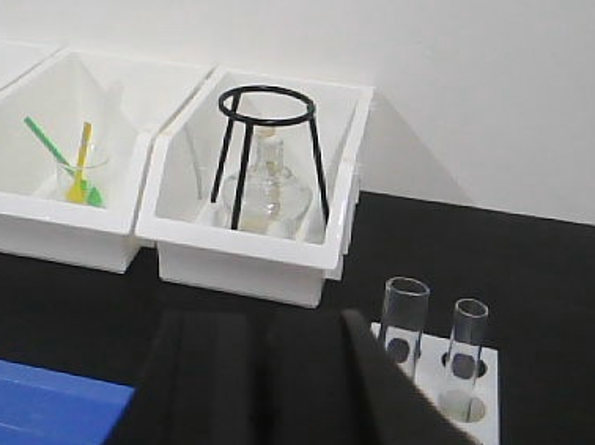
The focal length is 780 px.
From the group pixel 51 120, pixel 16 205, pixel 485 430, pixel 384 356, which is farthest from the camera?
pixel 51 120

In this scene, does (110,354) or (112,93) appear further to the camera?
(112,93)

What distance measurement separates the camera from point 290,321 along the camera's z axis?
109 millimetres

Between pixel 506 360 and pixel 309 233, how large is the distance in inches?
7.73

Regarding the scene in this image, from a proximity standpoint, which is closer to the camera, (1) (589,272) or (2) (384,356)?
(2) (384,356)

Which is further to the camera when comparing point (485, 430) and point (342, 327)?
point (485, 430)

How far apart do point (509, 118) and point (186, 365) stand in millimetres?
682

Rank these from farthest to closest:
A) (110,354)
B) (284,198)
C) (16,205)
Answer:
1. (284,198)
2. (16,205)
3. (110,354)

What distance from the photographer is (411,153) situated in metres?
0.768

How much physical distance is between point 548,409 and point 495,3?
1.144ft

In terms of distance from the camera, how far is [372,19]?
70.9 centimetres

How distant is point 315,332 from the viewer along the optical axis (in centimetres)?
10.8

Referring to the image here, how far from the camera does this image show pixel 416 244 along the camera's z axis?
713 millimetres

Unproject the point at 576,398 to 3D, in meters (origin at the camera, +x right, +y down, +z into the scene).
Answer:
(0.190, 0.120, 0.558)

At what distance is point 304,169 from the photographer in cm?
68.2

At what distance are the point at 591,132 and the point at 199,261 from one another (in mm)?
386

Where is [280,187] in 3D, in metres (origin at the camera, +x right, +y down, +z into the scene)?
(-0.014, -0.030, 0.664)

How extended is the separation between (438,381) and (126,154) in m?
0.474

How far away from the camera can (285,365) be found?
0.330 ft

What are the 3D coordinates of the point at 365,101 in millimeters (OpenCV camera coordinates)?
(62, -111, 708)

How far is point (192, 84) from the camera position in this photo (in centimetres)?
70.8

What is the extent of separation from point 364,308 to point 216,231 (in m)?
0.136

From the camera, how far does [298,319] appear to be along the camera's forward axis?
0.109m
